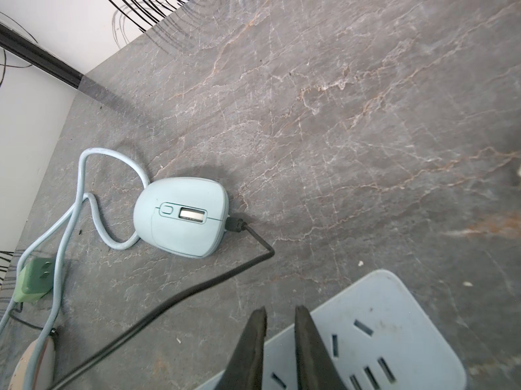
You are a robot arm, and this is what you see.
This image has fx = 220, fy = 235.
distance camera to the wireless mouse at (181,216)	0.162 m.
wrist-cam end effector alignment to the wireless mouse at (181,216)	Left 0.074 m, up 0.001 m.
fingertips → the loose green plug at (35,280)	0.373 m.
